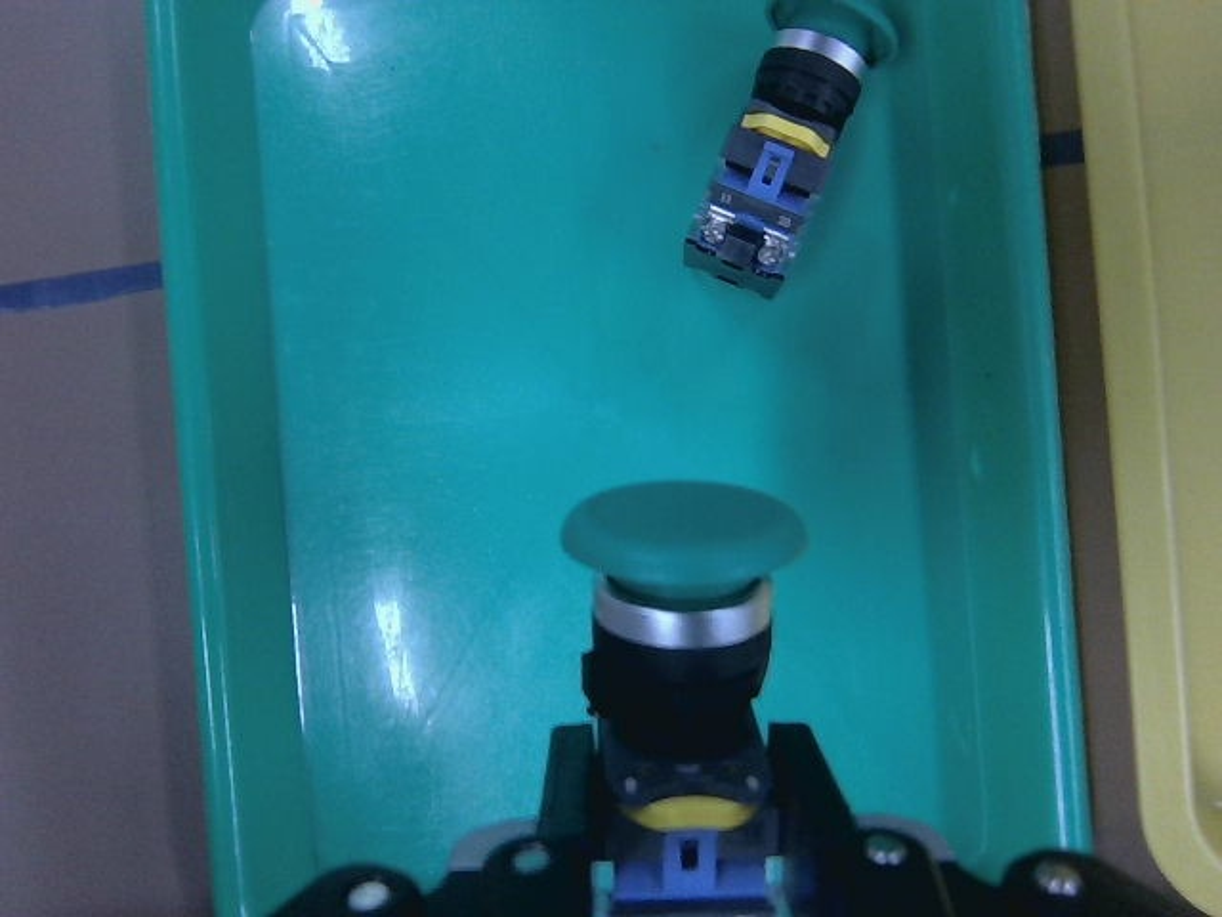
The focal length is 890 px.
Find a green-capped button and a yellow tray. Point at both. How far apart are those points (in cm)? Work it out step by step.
Green-capped button: at (676, 543), depth ≈ 13.8 cm
Yellow tray: at (1148, 52), depth ≈ 25.8 cm
Difference across the image ≈ 19.7 cm
Depth difference = 25.8 − 13.8 = 12.0 cm
Straight-line distance = √(difference across the image² + depth difference²) = √(19.7² + 12.0²) = 23.1 cm
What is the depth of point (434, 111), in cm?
27.7
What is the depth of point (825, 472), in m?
0.268
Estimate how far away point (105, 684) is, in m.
0.290
